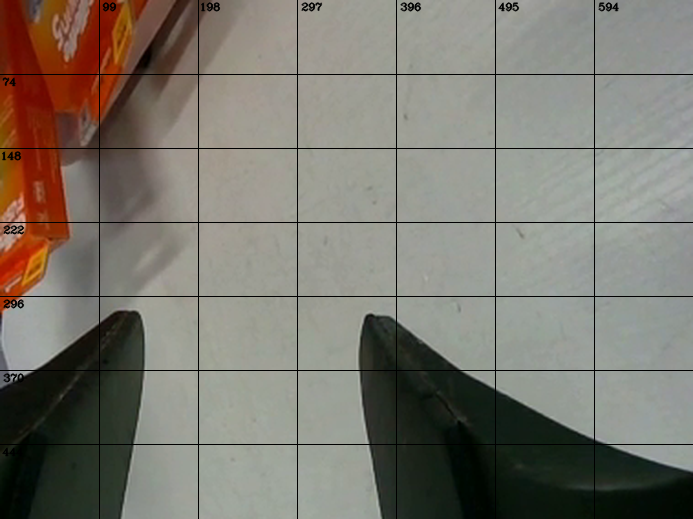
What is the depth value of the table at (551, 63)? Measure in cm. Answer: About 21.0 cm.
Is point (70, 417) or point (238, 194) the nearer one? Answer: Point (70, 417).
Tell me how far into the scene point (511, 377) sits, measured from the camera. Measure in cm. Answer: About 24.5 cm.
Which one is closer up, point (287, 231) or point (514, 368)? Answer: Point (514, 368).
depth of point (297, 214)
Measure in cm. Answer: About 31.6 cm.
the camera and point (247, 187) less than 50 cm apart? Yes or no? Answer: Yes.
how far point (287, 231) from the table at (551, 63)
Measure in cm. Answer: About 14.9 cm.
